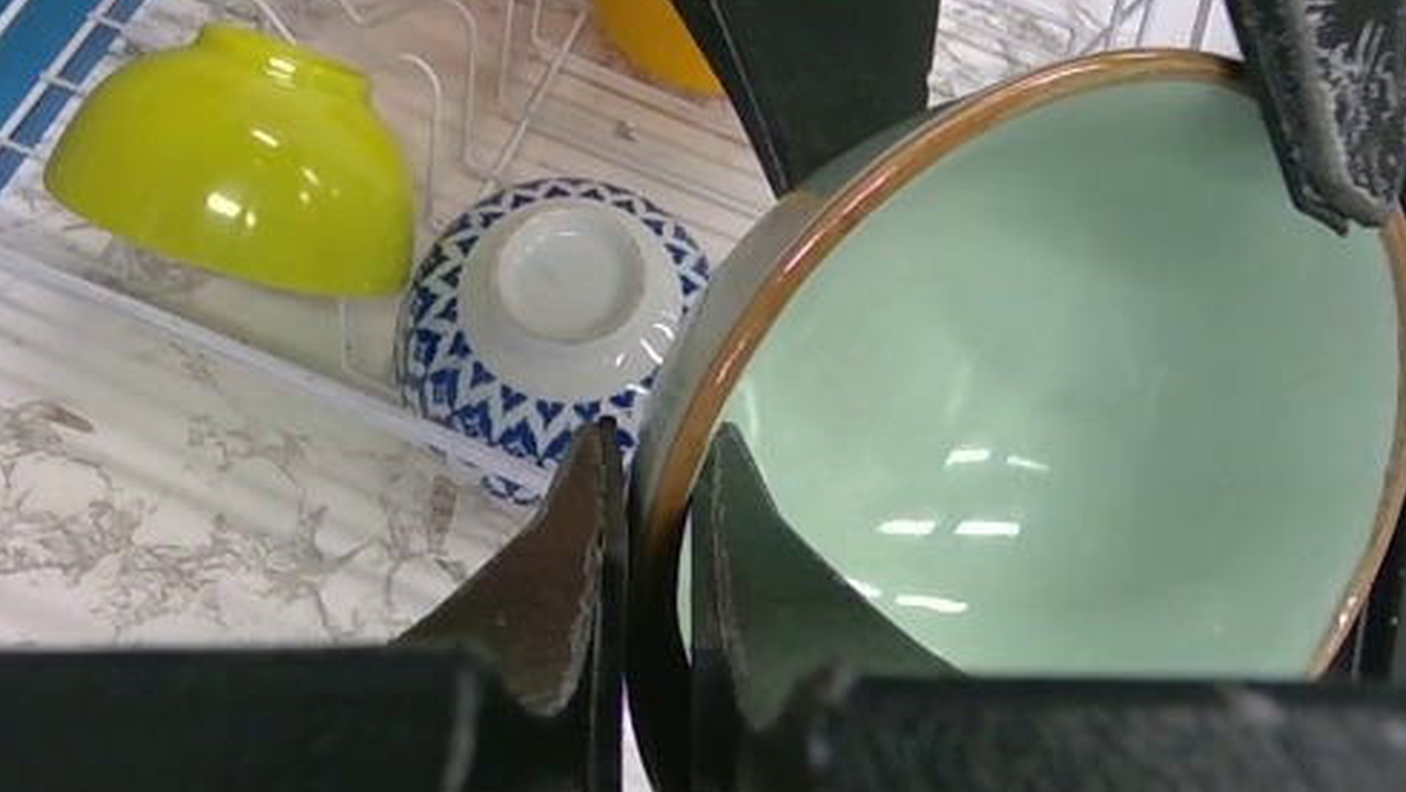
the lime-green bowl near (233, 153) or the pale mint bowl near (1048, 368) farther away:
The lime-green bowl
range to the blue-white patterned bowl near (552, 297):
34 cm
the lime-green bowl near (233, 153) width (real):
9 cm
